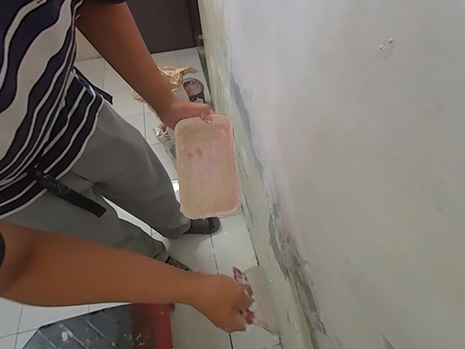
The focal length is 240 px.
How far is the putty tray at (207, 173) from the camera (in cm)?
48.1
